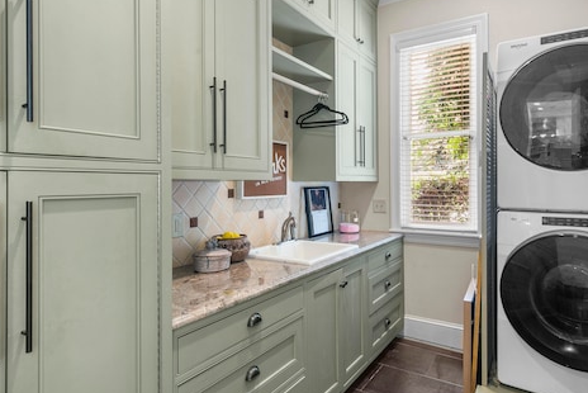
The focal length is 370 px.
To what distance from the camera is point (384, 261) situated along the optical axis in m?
2.76

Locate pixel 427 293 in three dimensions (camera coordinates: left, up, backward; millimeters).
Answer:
(-1099, -789, -3029)

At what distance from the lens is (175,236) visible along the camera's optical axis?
1.91 m

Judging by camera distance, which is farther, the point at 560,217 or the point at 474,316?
the point at 474,316

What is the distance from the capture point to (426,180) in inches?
119

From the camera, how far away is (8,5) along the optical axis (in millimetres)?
824

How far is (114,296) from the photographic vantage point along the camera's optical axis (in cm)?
105

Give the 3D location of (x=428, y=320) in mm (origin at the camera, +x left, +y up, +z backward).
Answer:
(-1104, -1001, -3021)

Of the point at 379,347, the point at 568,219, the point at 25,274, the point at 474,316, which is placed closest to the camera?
the point at 25,274

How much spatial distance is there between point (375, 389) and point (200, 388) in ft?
4.80

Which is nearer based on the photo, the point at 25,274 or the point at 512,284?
the point at 25,274

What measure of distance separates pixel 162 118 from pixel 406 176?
2.39m

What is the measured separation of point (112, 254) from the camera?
1037 millimetres

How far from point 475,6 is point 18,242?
3154mm

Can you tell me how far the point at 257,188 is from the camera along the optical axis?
2.47 m

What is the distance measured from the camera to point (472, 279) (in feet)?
8.96

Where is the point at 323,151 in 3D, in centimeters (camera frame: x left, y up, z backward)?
(-22, 33, -269)

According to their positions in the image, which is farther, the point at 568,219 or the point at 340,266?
the point at 340,266

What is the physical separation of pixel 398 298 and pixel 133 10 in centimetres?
273

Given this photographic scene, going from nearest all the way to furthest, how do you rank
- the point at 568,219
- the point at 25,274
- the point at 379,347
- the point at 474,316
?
the point at 25,274 → the point at 568,219 → the point at 474,316 → the point at 379,347

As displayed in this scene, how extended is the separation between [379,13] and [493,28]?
0.95m

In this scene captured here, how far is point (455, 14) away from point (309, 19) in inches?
52.3

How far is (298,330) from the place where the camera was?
1813 millimetres
